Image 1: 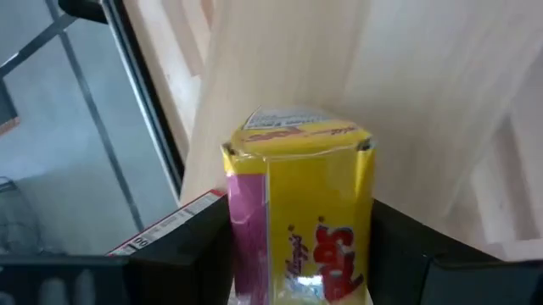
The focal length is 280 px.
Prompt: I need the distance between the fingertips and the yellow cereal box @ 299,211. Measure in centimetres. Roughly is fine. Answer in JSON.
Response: {"value_cm": 4}

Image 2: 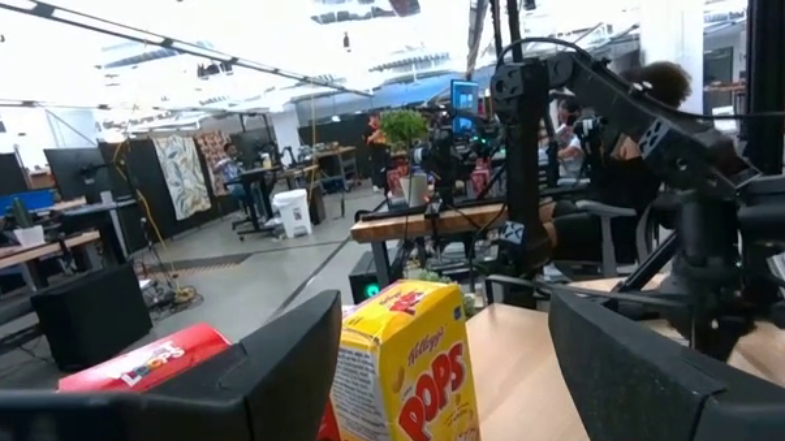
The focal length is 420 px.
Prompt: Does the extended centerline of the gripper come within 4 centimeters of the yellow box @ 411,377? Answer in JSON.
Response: {"value": false}

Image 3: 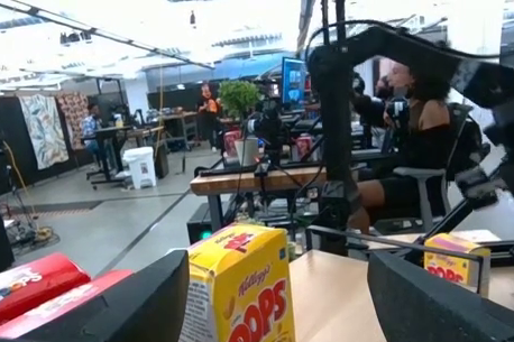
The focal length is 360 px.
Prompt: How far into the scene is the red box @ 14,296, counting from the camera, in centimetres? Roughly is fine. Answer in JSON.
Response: {"value_cm": 18}

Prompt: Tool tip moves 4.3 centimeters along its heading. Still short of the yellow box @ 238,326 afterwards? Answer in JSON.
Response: {"value": true}

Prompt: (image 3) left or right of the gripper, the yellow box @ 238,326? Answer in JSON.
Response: {"value": "left"}

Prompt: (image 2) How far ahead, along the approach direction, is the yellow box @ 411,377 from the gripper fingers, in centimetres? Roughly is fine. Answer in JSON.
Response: {"value_cm": 7}

